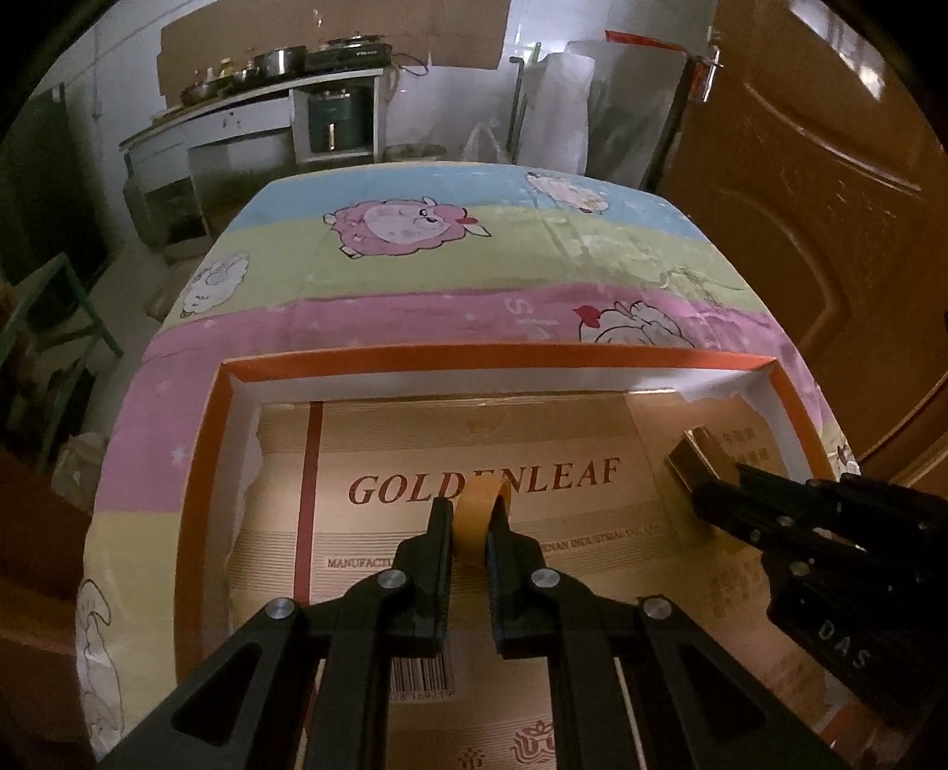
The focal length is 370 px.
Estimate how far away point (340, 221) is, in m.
0.26
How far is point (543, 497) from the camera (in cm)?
13.9
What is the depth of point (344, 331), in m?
0.18
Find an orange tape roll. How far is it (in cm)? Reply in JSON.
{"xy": [477, 513], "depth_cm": 10.6}
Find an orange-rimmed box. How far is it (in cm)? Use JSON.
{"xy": [504, 357], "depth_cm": 14.7}
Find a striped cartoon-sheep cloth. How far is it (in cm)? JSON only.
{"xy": [474, 249], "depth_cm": 24.0}
